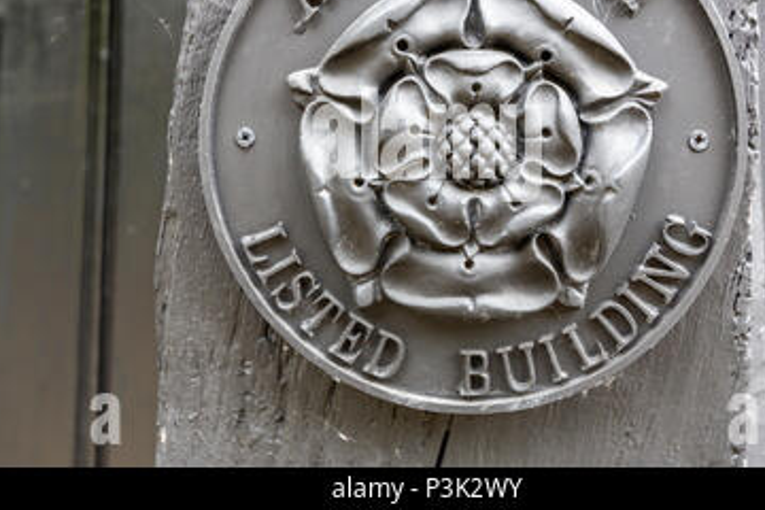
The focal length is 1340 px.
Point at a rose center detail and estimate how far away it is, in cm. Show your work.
Position in the image: (479, 147)
Endpoints: (466, 111), (489, 185)
Size in the image = √((489 − 466)² + (185 − 111)²) = 77 px
True size ≈ 2.6 cm
Depth = focal length × true size / size in the image = 1340 × 2.6 / 77 = 45.2 cm
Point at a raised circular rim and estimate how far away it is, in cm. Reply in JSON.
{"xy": [406, 394], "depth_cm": 44.3}
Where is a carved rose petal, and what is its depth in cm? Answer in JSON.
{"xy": [559, 39], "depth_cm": 44.3}
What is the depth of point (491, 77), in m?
0.443
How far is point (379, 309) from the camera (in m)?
0.447
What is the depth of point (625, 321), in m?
0.444
